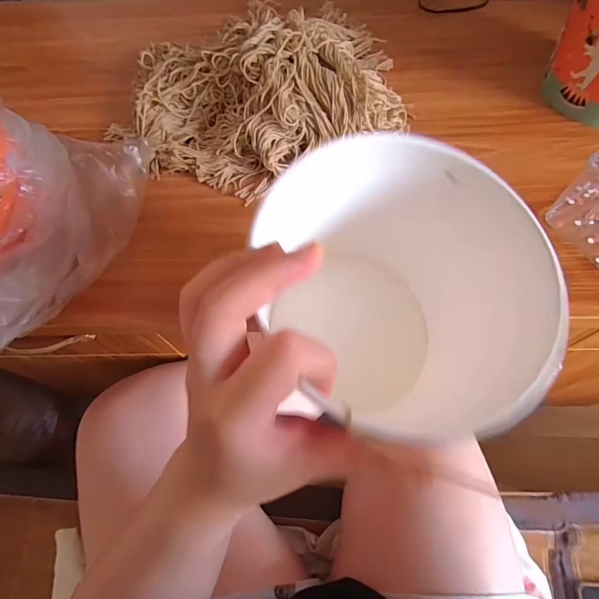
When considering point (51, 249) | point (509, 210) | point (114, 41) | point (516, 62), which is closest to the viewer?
point (509, 210)

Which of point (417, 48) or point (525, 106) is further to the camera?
point (417, 48)

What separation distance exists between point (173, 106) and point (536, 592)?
0.737 metres

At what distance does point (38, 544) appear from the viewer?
21.49 inches

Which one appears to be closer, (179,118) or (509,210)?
(509,210)

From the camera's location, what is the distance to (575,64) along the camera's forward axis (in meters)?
0.379

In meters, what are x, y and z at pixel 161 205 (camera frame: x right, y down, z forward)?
(-0.157, -0.108, 0.427)

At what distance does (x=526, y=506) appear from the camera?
0.544m

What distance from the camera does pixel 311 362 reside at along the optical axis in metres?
0.154

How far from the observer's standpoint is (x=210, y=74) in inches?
15.92

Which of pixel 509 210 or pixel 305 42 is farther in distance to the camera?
pixel 305 42

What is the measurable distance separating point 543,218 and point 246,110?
12.61 inches

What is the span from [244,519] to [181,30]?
775 mm

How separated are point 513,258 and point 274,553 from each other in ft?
1.454

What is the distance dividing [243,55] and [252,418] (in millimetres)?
372

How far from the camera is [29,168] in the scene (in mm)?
315

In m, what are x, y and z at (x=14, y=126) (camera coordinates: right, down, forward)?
(-0.236, -0.144, 0.311)

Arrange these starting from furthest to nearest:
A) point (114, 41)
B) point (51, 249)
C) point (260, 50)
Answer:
point (114, 41) → point (260, 50) → point (51, 249)

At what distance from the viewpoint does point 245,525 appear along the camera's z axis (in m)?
0.473

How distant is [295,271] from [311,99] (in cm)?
29.6

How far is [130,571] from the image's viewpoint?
10.16 inches

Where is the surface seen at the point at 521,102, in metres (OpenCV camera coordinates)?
(0.269, -0.240, 0.440)

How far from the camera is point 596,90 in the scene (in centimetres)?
38.1
